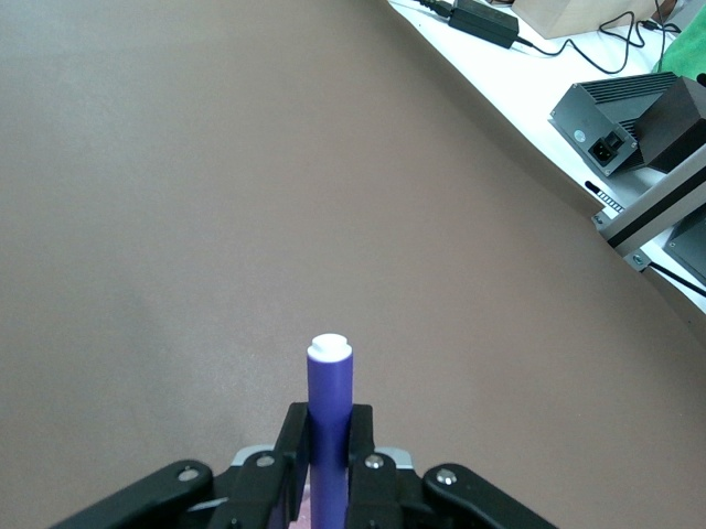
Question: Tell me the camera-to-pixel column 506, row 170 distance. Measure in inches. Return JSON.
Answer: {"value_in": 19.0}

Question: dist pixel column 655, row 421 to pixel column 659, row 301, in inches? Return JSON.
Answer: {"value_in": 5.4}

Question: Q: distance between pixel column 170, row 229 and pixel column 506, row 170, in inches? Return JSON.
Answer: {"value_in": 14.1}

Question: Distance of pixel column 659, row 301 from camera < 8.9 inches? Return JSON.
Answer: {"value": false}

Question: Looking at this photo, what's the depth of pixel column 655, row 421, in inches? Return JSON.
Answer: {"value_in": 14.0}

